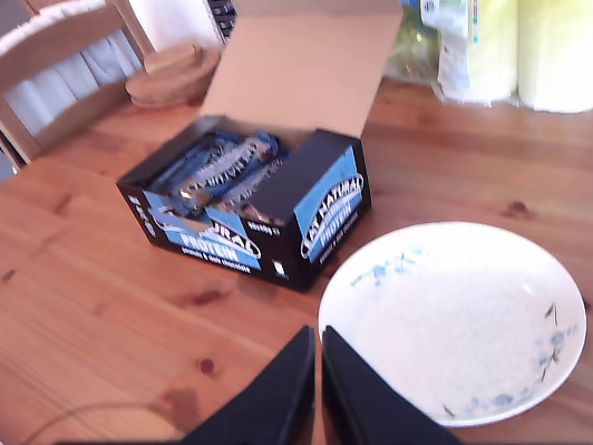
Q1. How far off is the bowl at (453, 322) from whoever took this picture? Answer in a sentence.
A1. The camera sees the bowl at (453, 322) at a depth of 404 mm.

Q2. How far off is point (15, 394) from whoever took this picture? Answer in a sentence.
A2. The camera sees point (15, 394) at a depth of 479 mm.

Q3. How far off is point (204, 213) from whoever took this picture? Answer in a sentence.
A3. The camera sees point (204, 213) at a depth of 488 mm.

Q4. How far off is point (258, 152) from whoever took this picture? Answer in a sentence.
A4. The camera sees point (258, 152) at a depth of 534 mm.

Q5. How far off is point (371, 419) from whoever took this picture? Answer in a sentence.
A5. The camera sees point (371, 419) at a depth of 84 mm.

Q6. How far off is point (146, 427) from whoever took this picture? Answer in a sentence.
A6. The camera sees point (146, 427) at a depth of 412 mm.

